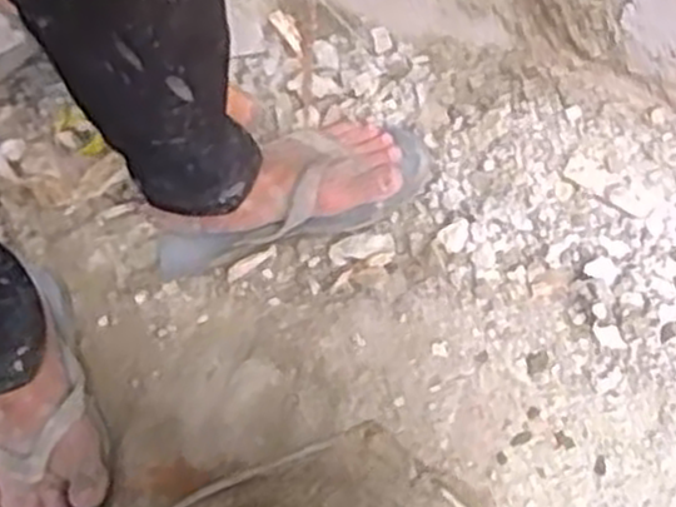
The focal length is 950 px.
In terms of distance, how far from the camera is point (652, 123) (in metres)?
0.781

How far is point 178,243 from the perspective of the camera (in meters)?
0.921

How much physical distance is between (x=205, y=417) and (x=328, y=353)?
0.125 m

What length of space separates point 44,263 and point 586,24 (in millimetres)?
559

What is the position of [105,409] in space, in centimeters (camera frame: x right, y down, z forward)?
(-19.1, 13.7, 91.3)

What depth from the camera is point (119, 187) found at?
1015mm

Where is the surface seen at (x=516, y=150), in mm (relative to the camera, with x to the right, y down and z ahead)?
(159, -90, 827)

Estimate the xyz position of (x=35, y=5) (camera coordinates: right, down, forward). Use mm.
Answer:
(-187, -162, 688)

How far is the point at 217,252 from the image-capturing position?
0.906 meters

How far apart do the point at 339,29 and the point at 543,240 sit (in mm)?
335

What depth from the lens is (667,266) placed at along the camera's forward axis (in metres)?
0.731

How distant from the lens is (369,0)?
952 mm

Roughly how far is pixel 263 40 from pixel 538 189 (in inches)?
14.17

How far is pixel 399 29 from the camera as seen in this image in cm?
95.1

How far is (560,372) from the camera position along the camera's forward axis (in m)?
0.737

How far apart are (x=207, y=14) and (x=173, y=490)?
0.377 meters

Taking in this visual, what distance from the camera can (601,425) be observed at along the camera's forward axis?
711 mm
